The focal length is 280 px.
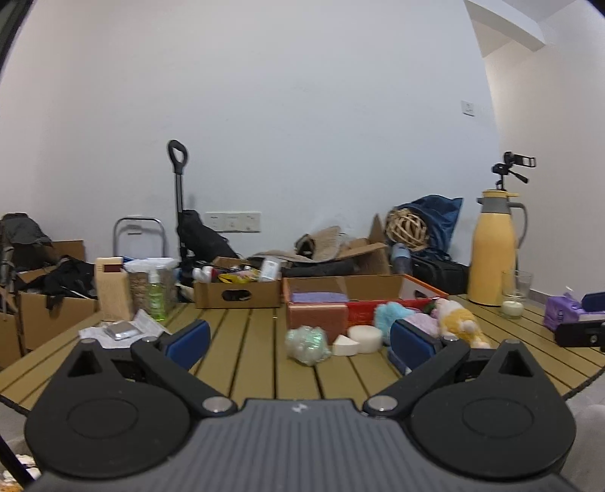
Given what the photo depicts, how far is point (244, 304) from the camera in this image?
26.42 inches

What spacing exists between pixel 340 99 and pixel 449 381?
54.51 inches

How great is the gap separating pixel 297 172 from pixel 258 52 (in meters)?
0.684

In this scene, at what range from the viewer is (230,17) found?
109.8cm

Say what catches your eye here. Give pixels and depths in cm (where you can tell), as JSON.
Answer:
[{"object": "yellow thermos jug", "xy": [494, 254], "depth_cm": 60.2}, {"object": "yellow-and-white plush toy", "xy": [459, 322], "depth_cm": 34.7}, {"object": "orange-red cardboard box", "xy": [362, 312], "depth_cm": 49.6}, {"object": "candle", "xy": [512, 309], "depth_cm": 51.5}, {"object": "green spray bottle", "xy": [156, 295], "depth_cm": 55.9}, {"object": "green shimmering mesh ball", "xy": [306, 344]}]

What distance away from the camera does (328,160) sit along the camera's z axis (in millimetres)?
1240

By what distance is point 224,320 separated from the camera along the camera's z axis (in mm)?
591

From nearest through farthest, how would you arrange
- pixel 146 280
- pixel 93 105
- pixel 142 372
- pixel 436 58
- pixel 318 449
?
pixel 318 449 → pixel 142 372 → pixel 146 280 → pixel 93 105 → pixel 436 58

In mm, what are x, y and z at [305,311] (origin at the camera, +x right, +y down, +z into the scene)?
(7, 97, 459)

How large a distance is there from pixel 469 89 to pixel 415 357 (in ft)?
5.881

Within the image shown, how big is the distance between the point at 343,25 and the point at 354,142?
2.373 ft

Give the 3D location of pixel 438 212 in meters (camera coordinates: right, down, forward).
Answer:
(0.596, -0.176, 1.120)

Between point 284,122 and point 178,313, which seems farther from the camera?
point 284,122

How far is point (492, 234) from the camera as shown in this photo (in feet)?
1.981

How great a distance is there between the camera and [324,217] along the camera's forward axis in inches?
49.83

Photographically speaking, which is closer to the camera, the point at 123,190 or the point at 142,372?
the point at 142,372

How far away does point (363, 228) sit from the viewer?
1283 millimetres

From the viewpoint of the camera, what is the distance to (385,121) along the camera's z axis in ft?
4.062
